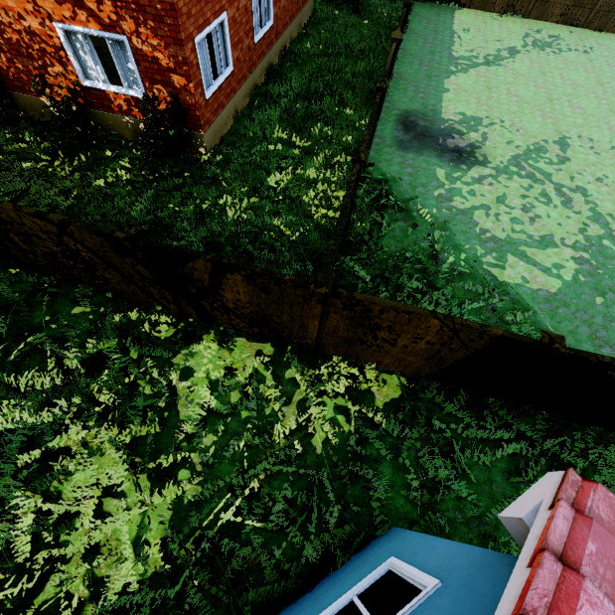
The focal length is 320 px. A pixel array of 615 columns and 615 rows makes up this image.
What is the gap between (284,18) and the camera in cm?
1319

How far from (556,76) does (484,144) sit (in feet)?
25.0

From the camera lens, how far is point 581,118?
42.0ft

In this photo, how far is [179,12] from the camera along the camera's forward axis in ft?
23.4

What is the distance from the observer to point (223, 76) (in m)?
9.63

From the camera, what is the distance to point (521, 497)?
2.54m

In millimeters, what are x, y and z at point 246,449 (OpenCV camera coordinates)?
(-1110, 2597, 5782)

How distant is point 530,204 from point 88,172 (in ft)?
43.8

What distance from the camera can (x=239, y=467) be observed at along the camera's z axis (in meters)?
5.63

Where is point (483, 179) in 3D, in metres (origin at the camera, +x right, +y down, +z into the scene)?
(5.70, -4.15, 10.38)

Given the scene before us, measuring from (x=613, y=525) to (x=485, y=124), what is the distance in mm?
13891

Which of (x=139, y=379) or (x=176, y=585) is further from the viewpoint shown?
(x=139, y=379)

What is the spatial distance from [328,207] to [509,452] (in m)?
7.14

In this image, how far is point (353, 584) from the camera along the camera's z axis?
12.8ft

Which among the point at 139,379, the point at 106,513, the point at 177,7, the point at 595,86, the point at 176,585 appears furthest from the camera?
the point at 595,86

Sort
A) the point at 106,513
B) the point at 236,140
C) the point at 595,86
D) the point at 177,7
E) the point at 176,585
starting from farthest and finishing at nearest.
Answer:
the point at 595,86 → the point at 236,140 → the point at 177,7 → the point at 106,513 → the point at 176,585

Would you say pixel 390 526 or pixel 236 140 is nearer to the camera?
pixel 390 526

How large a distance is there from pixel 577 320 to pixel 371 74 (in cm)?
1204

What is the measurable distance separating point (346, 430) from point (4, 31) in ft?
43.6

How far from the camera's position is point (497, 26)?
17450mm

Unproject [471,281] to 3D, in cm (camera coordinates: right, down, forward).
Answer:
(404, -63, 788)

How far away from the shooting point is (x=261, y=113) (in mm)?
11531
